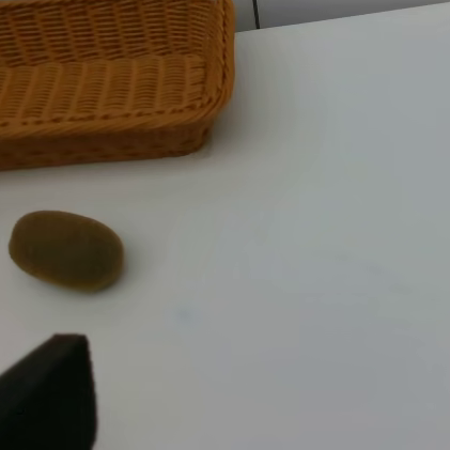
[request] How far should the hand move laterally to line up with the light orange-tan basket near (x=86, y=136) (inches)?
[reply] left 6.6
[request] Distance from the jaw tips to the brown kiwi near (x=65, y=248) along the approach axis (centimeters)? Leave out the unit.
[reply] 28.6
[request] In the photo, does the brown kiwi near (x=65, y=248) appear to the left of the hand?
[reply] yes
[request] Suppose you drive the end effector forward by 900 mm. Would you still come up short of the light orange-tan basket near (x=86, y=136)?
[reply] no
